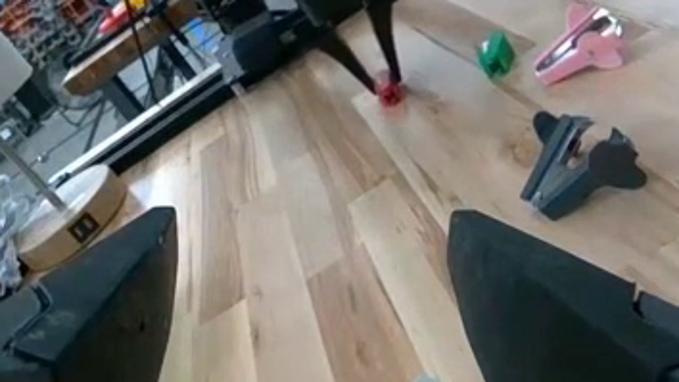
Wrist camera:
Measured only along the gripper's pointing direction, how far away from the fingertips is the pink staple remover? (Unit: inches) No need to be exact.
11
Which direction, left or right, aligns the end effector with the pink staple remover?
right
